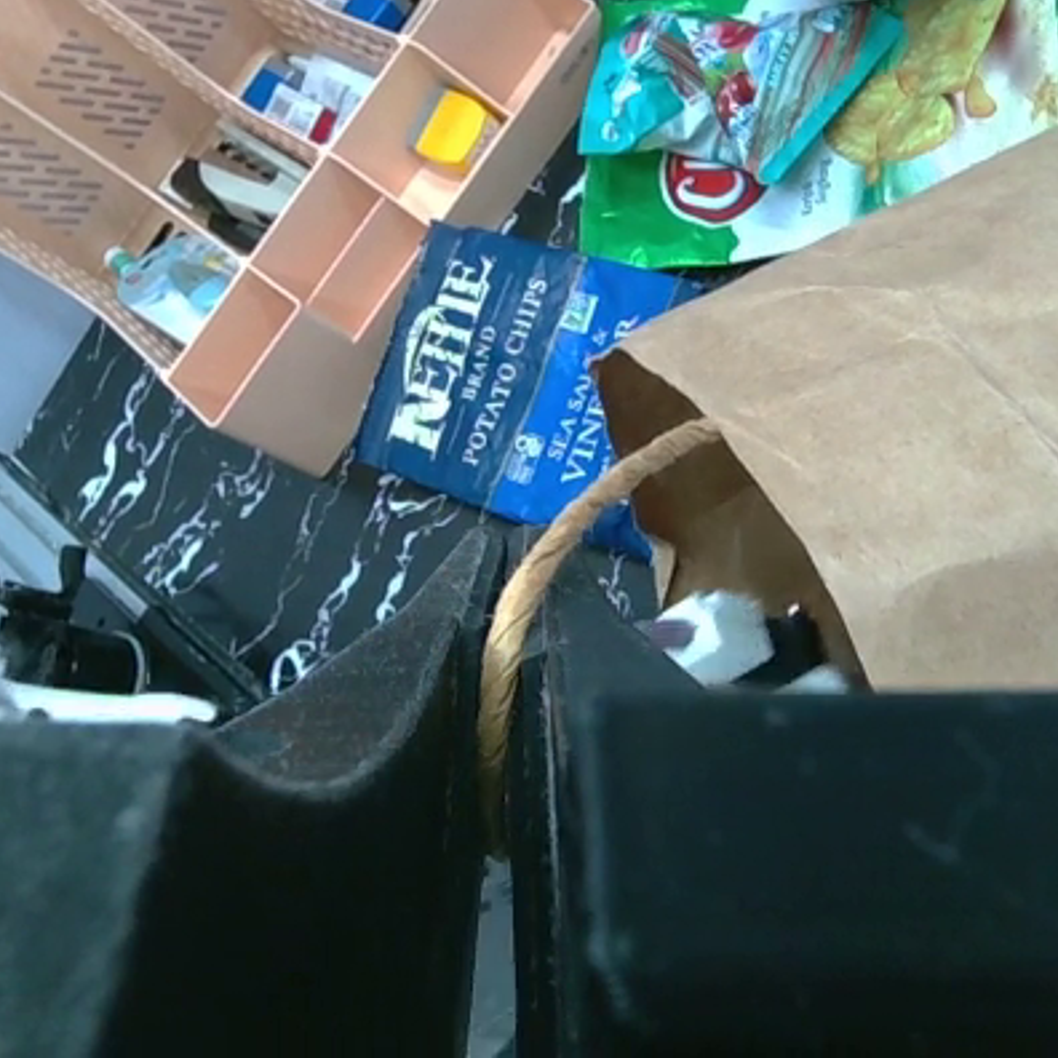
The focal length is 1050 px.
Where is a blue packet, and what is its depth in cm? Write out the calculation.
Pixel: (487, 404)
Edges: (473, 503), (568, 251)
Size in the image = √((568 - 473)² + (503 - 251)²) = 269 px
Physical size ≈ 14.4 cm
Depth = focal length · physical size / size in the image = 1050 · 14.4 / 269 = 56.2 cm
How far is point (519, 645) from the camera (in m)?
0.096
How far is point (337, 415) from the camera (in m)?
0.620
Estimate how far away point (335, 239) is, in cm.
61.7
